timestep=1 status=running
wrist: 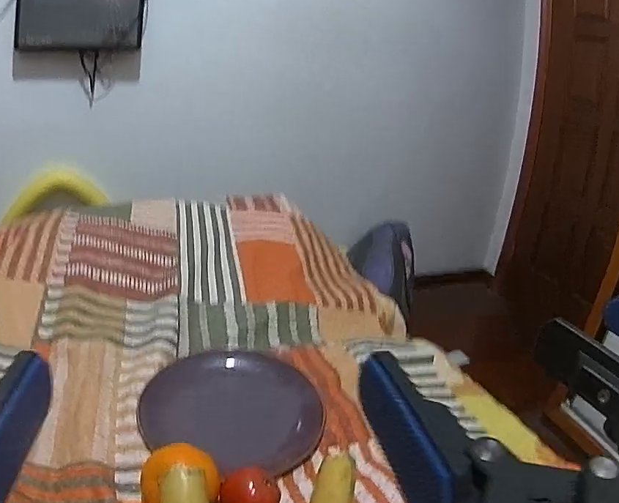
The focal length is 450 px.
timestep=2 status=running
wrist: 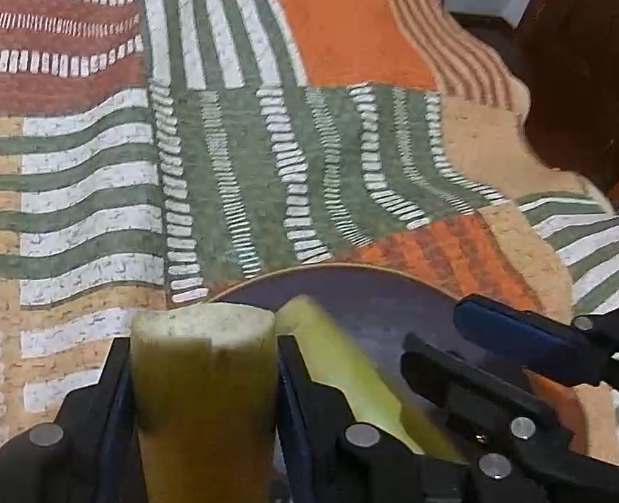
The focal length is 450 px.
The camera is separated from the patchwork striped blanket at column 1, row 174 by 18.8 cm.
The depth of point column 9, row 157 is 19.3 cm.
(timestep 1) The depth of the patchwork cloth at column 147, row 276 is 65.8 cm.
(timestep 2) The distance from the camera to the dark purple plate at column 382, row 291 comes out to 19.5 cm.
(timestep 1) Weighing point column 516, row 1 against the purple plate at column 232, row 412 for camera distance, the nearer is the purple plate at column 232, row 412.
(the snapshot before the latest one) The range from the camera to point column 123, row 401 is 43.6 cm.
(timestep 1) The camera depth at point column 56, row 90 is 119.0 cm.
